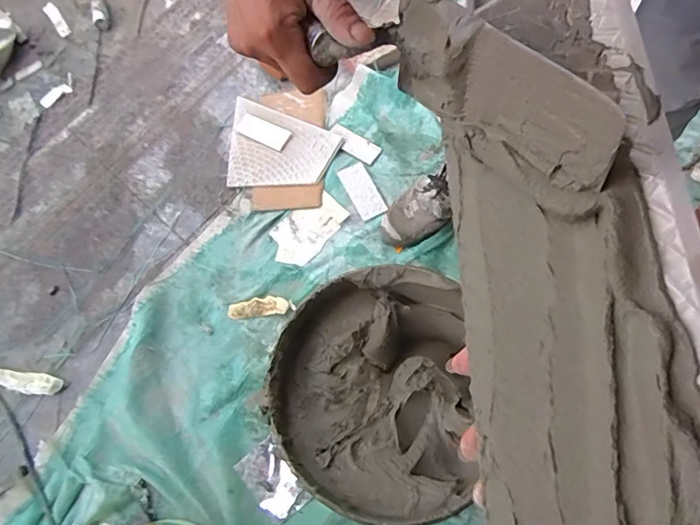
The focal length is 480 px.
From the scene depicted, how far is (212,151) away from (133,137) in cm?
21.2

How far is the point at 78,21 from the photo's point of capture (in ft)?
7.174

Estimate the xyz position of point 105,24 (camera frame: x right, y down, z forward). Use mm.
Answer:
(-1113, -1082, 2172)

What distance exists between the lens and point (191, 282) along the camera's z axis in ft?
3.429

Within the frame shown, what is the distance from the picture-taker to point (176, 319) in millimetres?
1008

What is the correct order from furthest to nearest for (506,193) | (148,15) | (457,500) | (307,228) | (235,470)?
(148,15) > (307,228) > (235,470) > (457,500) > (506,193)

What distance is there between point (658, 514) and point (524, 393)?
0.075m

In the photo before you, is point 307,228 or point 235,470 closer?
point 235,470

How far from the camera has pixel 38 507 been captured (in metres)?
0.877

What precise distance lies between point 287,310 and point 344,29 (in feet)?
2.370

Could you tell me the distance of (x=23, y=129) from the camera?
196.7 centimetres

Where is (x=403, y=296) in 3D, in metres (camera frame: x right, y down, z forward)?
(0.077, 0.050, 0.690)

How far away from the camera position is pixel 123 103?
5.006 ft

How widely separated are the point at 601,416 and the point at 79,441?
98.7 cm

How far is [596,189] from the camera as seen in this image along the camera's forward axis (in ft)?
0.809

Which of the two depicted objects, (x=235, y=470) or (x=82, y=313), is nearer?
(x=235, y=470)

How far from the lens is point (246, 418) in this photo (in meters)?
0.922

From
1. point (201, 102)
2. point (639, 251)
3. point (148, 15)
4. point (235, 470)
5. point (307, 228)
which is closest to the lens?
point (639, 251)

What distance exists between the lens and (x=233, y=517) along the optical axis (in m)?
0.854

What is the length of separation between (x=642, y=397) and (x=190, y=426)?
87.5cm

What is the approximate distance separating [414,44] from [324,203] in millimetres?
773

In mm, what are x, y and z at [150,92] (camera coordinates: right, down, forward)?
(-625, -531, 1494)

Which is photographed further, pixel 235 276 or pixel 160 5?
pixel 160 5
